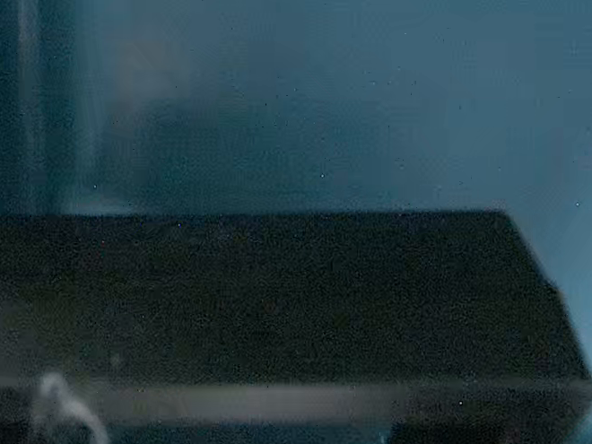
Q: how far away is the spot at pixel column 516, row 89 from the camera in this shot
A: about 11.5 centimeters
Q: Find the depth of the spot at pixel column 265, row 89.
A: about 11.3 centimeters
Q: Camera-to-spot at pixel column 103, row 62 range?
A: about 11.1 centimeters
